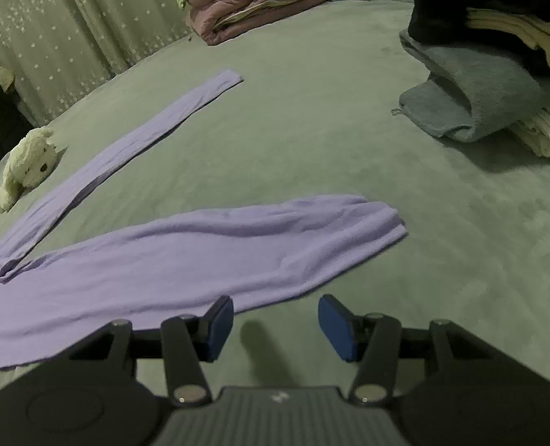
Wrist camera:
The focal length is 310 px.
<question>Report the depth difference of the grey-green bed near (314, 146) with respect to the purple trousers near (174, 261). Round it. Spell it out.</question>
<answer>Four centimetres</answer>
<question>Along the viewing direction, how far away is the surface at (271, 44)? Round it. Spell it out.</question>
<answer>Fifty-eight centimetres</answer>
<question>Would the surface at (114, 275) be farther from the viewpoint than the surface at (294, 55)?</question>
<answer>No</answer>
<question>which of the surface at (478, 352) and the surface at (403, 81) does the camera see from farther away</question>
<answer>The surface at (403, 81)</answer>
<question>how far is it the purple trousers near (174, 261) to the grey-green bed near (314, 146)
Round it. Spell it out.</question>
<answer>Sixteen centimetres</answer>
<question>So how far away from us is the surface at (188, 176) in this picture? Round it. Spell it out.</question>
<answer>Thirty-one centimetres</answer>
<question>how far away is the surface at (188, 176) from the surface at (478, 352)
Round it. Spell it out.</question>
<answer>Twenty-nine centimetres</answer>
